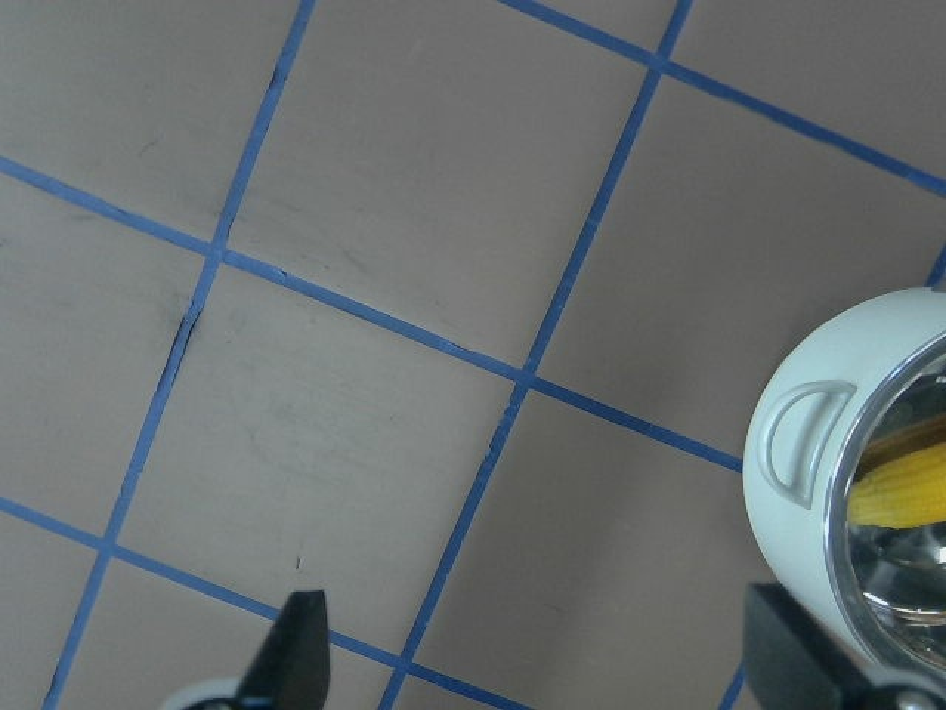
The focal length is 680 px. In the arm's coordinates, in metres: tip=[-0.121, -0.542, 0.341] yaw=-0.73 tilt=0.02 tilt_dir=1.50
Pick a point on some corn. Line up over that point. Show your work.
Corn: at (902, 494)
Going straight down, the gripper lands at: (499, 393)
Gap right in the picture ≈ 0.250 m
Gap up in the picture ≈ -0.056 m
Picture right, in the arm's axes = (cos(yaw), sin(yaw)) = (cos(-0.73), sin(-0.73)) = (0.745, -0.667)
Picture up, in the arm's axes = (-sin(yaw), cos(yaw)) = (0.667, 0.745)
Move = gap right × picture right + gap up × picture up = 0.250 × (0.745, -0.667) + (-0.056) × (0.667, 0.745) = (0.149, -0.208) m
New position = tip + move = (-0.121, -0.542) + (0.149, -0.208) = (0.028, -0.750) m
Length of the move = √(0.149² + (-0.208)²) = 0.256 m
Lined up before moving (within 0.02 m)? 0.256 ≥ 0.02, so no
